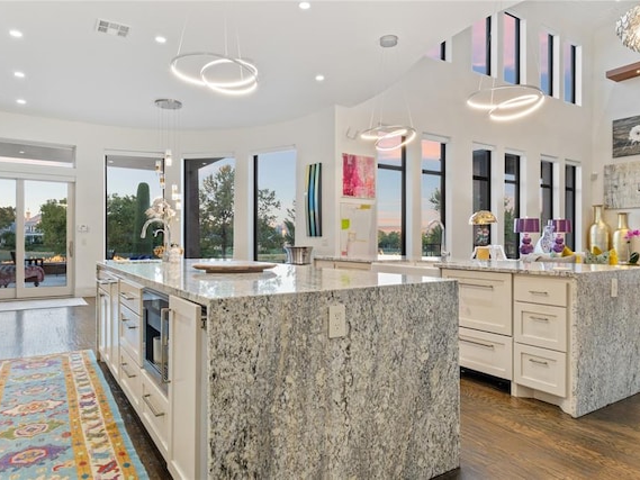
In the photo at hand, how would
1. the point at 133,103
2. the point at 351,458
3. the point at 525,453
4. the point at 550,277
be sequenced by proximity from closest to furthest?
the point at 351,458
the point at 525,453
the point at 550,277
the point at 133,103

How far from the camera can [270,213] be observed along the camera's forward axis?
306 inches

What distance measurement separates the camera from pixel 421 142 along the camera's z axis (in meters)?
7.46

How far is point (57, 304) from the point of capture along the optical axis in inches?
264

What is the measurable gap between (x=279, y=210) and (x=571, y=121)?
294 inches

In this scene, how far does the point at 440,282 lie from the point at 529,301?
1.29m

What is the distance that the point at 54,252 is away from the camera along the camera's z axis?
736 cm

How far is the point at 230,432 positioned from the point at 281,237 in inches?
247

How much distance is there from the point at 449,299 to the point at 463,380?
1667mm

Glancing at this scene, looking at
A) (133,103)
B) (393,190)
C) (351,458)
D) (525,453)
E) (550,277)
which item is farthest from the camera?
(393,190)

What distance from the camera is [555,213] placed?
10051mm

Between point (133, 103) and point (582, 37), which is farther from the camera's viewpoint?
point (582, 37)

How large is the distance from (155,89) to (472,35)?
604 cm

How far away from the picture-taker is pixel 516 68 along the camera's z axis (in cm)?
929

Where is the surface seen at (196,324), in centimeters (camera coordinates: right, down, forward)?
(-42, 29, 143)

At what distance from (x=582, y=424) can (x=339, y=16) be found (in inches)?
152

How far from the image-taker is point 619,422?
258 cm

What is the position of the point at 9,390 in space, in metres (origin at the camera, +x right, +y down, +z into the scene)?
(-2.18, 1.06, 2.94)

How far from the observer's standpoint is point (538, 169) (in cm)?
932

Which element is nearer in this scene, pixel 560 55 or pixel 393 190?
pixel 393 190

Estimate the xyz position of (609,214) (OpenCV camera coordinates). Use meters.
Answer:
(6.99, -0.63, 10.41)

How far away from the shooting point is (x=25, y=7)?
3.74 metres
